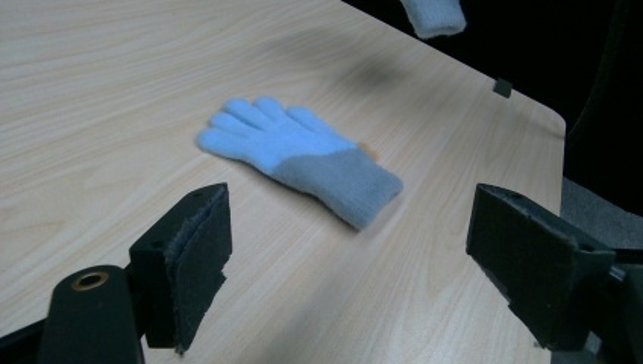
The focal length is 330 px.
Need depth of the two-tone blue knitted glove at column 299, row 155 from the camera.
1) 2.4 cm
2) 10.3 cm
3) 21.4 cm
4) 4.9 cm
3
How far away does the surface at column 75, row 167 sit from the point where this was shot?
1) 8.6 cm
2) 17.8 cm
2
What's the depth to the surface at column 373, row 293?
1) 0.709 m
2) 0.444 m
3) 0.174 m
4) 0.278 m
3
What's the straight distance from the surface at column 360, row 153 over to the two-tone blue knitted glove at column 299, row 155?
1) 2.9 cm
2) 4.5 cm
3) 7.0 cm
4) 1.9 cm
2
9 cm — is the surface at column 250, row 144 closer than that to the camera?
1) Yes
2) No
2
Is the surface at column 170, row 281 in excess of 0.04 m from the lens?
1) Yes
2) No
1
